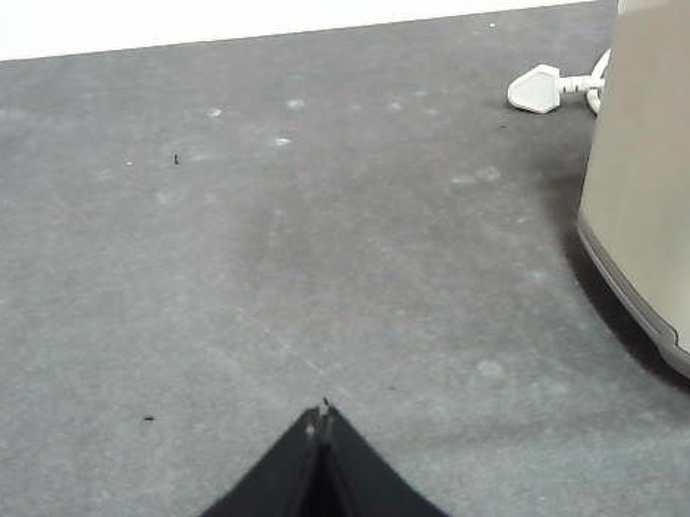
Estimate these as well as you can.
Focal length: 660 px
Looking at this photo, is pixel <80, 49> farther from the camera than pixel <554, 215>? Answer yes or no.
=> yes
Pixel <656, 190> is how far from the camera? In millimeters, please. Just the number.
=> 261
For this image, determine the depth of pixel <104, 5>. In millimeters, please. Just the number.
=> 665
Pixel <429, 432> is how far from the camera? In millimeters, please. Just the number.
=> 258
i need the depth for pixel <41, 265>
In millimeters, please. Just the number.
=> 366
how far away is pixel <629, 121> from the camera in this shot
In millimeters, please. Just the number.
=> 281
